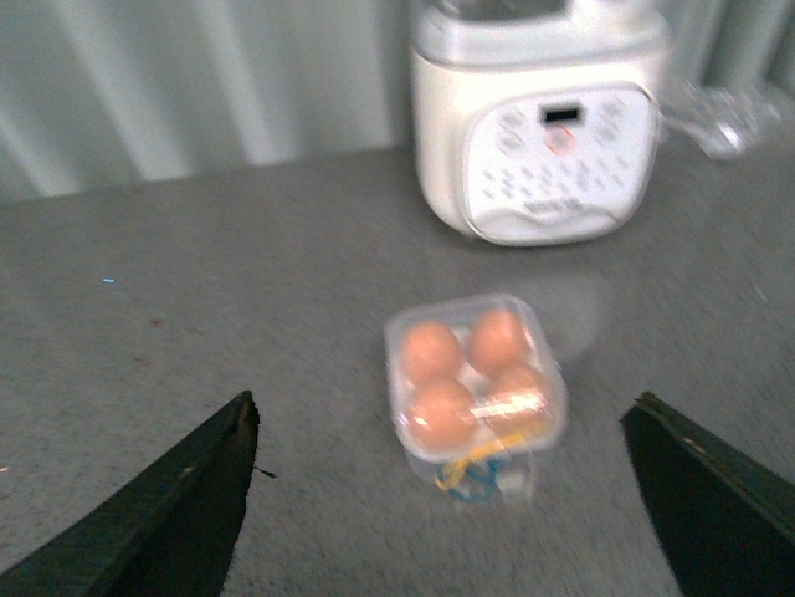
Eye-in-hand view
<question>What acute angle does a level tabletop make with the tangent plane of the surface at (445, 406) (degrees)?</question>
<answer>22°</answer>
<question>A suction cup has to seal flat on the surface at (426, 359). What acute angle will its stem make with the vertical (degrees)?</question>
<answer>15°</answer>
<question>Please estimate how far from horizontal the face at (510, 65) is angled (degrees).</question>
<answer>13°</answer>
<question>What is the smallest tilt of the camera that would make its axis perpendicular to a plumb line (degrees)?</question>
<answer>41°</answer>
